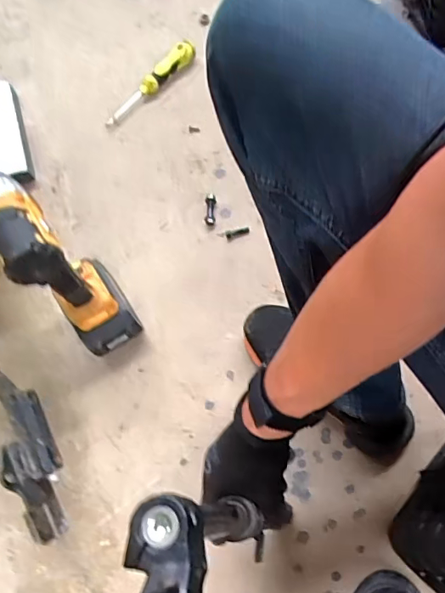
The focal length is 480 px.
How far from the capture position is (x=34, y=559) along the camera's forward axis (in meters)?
0.629

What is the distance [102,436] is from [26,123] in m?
0.560

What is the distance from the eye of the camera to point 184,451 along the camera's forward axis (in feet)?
2.145

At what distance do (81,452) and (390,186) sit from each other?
566 millimetres

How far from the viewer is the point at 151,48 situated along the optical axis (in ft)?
3.279

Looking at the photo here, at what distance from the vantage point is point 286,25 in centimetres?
31.4

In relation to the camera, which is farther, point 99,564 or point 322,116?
point 99,564

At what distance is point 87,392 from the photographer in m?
0.717

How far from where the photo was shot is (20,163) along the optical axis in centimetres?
87.4

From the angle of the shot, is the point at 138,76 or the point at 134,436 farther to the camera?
the point at 138,76

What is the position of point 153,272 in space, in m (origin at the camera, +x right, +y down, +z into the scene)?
(-0.102, -0.030, 0.780)

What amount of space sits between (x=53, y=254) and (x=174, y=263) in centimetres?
28.0

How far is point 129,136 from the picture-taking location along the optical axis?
0.905 metres

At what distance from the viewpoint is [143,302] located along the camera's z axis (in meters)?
0.760

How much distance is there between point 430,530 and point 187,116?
0.748m

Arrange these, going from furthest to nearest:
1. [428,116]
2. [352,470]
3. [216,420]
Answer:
[216,420] → [352,470] → [428,116]

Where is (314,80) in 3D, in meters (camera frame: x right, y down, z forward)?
(0.059, -0.130, 0.316)

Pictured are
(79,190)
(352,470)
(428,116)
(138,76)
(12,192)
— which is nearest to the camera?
(428,116)

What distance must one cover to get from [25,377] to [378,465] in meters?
0.522

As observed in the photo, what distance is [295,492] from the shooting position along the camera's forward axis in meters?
0.603

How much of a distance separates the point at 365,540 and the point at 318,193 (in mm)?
462

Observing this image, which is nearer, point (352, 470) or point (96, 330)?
point (352, 470)

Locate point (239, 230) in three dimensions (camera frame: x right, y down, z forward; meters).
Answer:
(0.032, -0.096, 0.778)
